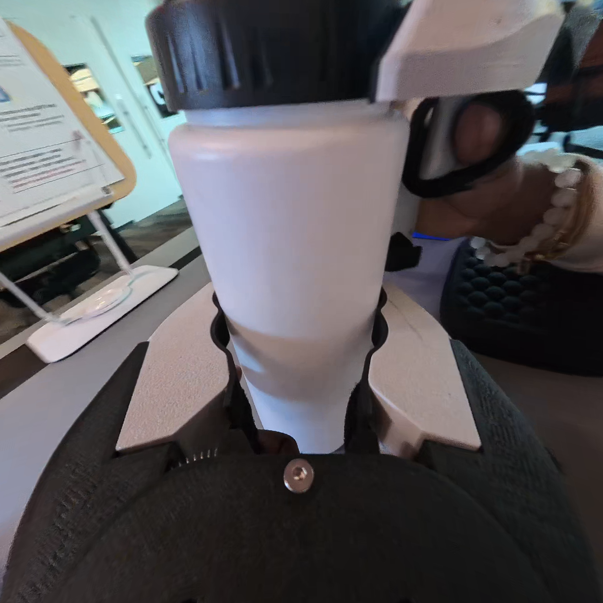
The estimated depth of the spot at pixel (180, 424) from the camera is 62 mm.
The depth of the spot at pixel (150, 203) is 4382 mm.
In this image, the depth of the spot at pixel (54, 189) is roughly 356 mm.
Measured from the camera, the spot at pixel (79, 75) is 3412 mm away.
